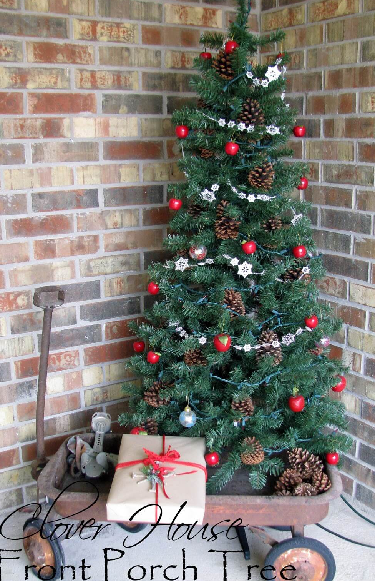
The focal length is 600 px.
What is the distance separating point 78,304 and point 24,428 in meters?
0.51

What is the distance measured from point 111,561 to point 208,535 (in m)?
0.36

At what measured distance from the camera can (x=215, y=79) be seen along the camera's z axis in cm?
193

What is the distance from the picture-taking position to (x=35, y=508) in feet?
7.57

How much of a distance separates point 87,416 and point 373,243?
130 centimetres

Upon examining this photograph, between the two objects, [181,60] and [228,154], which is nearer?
[228,154]

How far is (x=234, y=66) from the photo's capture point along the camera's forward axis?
190 centimetres

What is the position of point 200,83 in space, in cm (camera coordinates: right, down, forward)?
(4, -66, 190)

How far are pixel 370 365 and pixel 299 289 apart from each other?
0.47 metres

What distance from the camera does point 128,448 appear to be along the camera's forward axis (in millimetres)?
1932

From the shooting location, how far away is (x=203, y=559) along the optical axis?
2.03m

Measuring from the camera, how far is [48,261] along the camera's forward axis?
7.25 ft

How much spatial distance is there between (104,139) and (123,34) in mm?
395

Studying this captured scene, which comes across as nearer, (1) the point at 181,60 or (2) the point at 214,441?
(2) the point at 214,441

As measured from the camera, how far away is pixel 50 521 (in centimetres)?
212

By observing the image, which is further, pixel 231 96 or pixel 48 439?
pixel 48 439

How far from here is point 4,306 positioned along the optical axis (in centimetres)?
215

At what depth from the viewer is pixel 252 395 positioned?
2.06m

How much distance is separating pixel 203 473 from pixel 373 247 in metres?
0.98

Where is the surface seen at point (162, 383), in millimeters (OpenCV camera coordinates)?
(-88, 329, 2115)

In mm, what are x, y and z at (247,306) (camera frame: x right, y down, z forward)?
(205, 56, 2046)
